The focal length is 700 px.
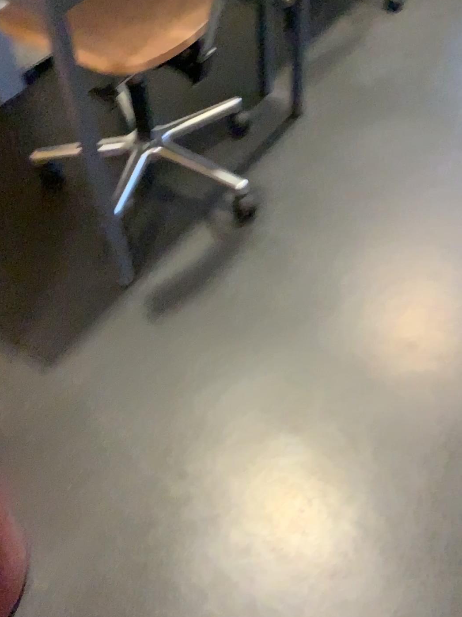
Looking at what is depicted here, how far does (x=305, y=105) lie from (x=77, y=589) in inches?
57.2

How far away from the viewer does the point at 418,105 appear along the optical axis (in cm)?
203

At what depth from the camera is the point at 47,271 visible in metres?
1.70

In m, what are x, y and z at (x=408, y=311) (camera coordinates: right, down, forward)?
(0.39, 0.01, 1.56)

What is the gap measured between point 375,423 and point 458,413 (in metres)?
0.17

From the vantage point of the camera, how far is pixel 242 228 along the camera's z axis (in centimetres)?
176

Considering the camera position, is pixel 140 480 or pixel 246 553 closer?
pixel 246 553

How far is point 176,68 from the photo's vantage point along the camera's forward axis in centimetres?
208

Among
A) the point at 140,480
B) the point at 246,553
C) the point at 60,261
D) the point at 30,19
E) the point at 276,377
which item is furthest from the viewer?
the point at 30,19

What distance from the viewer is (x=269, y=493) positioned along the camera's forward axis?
1.31m

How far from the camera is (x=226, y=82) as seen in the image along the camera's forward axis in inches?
84.6

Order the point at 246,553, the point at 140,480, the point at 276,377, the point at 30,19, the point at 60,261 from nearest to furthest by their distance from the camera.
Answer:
the point at 246,553 < the point at 140,480 < the point at 276,377 < the point at 60,261 < the point at 30,19

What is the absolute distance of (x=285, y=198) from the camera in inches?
71.5

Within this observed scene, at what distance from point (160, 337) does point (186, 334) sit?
59 millimetres

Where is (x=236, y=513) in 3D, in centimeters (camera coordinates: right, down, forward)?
(1, 37, 129)

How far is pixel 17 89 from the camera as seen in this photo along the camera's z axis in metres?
2.13

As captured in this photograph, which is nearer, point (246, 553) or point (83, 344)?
point (246, 553)

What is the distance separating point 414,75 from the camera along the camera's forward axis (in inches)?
83.6

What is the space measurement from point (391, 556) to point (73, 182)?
4.11 feet

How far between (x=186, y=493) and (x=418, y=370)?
1.76 ft

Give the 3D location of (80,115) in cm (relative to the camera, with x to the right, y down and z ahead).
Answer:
(-44, -57, 206)

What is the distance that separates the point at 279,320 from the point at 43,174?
0.83 m

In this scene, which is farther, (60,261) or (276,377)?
(60,261)
